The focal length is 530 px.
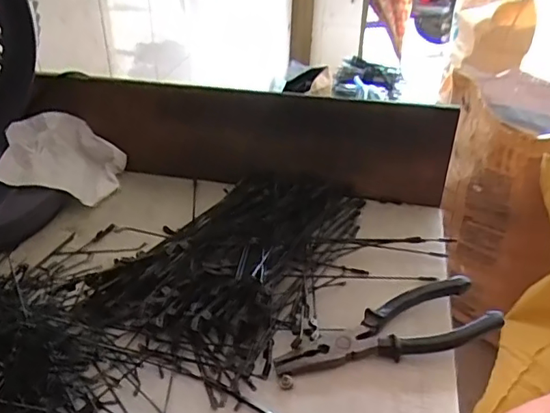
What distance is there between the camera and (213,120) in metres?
0.56

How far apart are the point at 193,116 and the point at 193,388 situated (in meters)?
0.29

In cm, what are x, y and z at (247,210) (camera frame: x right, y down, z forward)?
(-2.6, 0.4, 50.6)

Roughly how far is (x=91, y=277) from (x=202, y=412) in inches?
6.50

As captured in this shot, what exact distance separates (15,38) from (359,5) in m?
2.00

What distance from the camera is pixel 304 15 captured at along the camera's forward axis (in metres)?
2.44

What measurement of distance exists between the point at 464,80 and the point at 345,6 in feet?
4.23

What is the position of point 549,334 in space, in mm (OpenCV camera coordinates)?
(579, 268, 1108)

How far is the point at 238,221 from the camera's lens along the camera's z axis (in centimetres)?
48.8

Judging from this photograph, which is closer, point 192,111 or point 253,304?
point 253,304

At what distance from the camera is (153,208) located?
0.56 metres

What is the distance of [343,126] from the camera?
0.56 metres

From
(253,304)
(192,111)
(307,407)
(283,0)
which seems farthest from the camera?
(283,0)

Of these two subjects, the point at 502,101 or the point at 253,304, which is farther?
the point at 502,101

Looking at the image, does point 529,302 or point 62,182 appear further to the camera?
point 529,302

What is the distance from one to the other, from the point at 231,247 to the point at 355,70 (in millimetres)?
1493

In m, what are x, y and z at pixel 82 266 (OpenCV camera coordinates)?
(-0.180, 0.056, 0.490)

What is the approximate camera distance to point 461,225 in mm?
1208

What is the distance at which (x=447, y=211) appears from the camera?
1.22m

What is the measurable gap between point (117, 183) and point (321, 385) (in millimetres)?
329

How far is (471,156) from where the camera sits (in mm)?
1085

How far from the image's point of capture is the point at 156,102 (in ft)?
1.84

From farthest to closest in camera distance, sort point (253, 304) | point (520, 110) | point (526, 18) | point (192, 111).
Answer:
point (526, 18) → point (520, 110) → point (192, 111) → point (253, 304)
